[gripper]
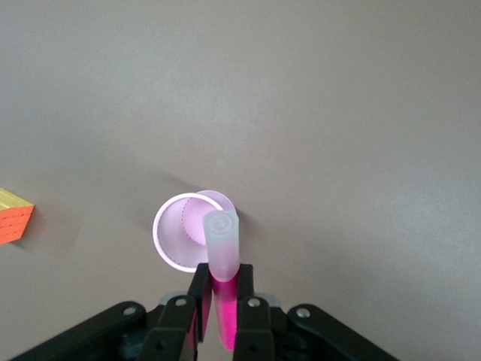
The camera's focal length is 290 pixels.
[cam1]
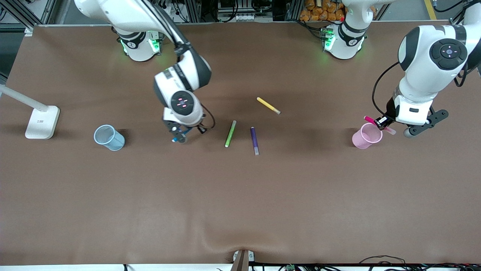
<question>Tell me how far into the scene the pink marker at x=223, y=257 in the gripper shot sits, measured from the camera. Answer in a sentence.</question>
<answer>The depth at the pink marker at x=223, y=257 in the gripper shot is 0.134 m.</answer>
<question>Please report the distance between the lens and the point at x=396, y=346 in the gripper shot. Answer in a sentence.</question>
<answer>Along the camera's viewing axis, the point at x=396, y=346 in the gripper shot is 0.408 m out.</answer>
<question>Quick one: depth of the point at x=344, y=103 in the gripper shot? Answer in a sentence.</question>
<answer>The point at x=344, y=103 in the gripper shot lies at roughly 0.396 m from the camera.</answer>
